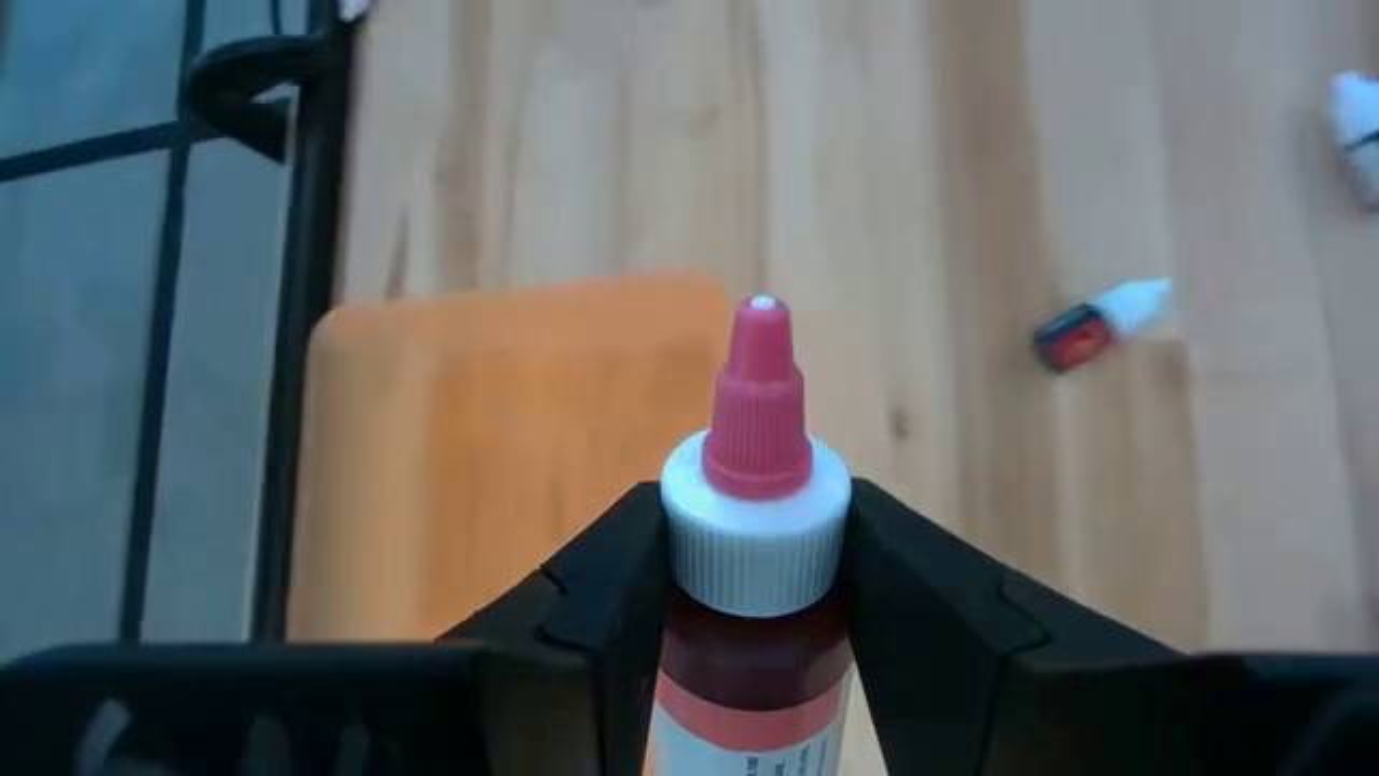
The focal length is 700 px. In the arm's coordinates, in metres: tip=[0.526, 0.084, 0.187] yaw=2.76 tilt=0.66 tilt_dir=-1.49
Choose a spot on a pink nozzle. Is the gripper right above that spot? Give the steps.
Pink nozzle: pixel (757, 389)
Going straight down, the gripper lands at: (758, 516)
Error right in the picture ≈ 0.006 m
Error up in the picture ≈ 0.014 m
Picture right, in the arm's axes = (cos(yaw), sin(yaw)) = (cos(2.76), sin(2.76)) = (-0.928, 0.372)
Picture up, in the arm's axes = (-sin(yaw), cos(yaw)) = (-0.372, -0.928)
Move = error right × picture right + error up × picture up = 0.006 × (-0.928, 0.372) + 0.014 × (-0.372, -0.928) = (-0.011, -0.011) m
New position = tip + move = (0.526, 0.084) + (-0.011, -0.011) = (0.515, 0.073) m
Length of the move = √((-0.011)² + (-0.011)²) = 0.016 m
Lined up (within 0.02 m)? 0.016 < 0.02, so yes
